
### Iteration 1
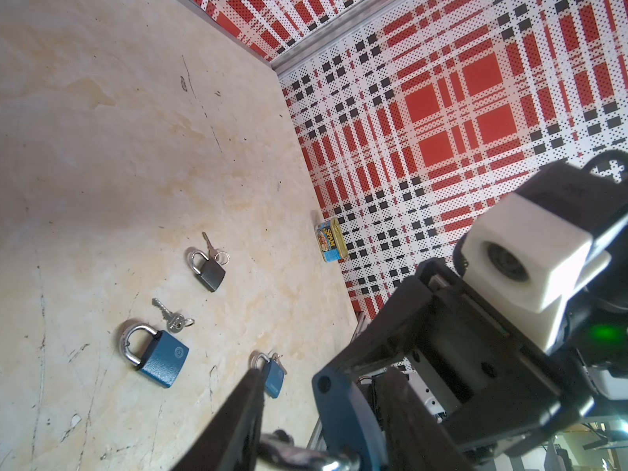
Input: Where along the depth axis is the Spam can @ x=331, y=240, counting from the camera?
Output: The Spam can @ x=331, y=240 is at a depth of 0.663 meters.
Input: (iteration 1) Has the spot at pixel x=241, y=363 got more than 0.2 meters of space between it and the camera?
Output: yes

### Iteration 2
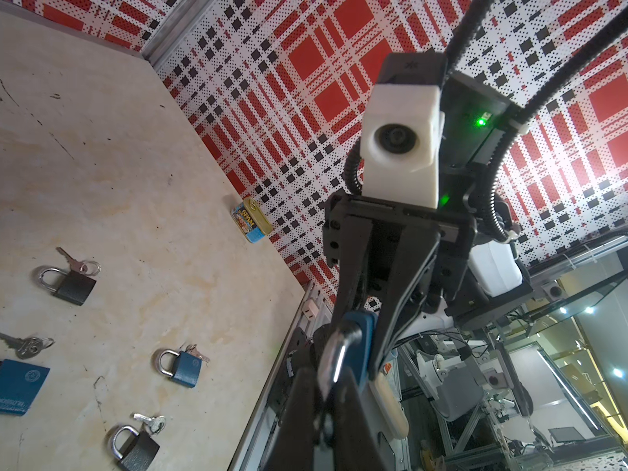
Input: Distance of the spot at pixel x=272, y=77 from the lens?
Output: From the viewpoint of this photo, the spot at pixel x=272, y=77 is 0.692 meters away.
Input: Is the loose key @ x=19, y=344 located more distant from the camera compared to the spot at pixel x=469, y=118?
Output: yes
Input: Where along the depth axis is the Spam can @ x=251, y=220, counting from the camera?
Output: The depth of the Spam can @ x=251, y=220 is 0.654 meters.

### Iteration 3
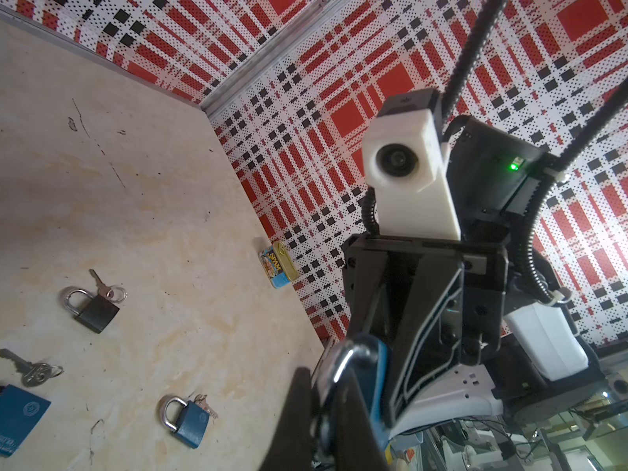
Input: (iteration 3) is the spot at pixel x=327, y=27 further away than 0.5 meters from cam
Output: yes
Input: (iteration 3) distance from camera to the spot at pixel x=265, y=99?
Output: Measured from the camera, the spot at pixel x=265, y=99 is 0.763 meters away.
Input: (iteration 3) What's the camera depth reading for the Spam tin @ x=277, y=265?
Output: The Spam tin @ x=277, y=265 has a depth from the camera of 0.640 meters.
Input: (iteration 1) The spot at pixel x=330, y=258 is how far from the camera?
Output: Along the camera's viewing axis, the spot at pixel x=330, y=258 is 0.672 meters out.
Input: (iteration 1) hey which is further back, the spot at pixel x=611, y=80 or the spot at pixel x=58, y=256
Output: Comparing how far the spot at pixel x=611, y=80 and the spot at pixel x=58, y=256 are from the camera, the farther is the spot at pixel x=611, y=80.
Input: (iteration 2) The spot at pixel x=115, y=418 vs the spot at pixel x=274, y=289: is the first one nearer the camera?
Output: yes
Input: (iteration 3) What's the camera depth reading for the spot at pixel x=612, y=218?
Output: Relative to the camera, the spot at pixel x=612, y=218 sits at a depth of 0.561 meters.
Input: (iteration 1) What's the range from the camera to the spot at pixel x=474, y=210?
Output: From where the picture was taken, the spot at pixel x=474, y=210 is about 0.672 meters away.
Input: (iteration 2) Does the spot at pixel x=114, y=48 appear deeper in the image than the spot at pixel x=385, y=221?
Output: yes
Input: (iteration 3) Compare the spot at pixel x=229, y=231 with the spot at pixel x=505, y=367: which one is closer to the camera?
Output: Measured from the camera, the closer of the spot at pixel x=229, y=231 and the spot at pixel x=505, y=367 is the spot at pixel x=505, y=367.
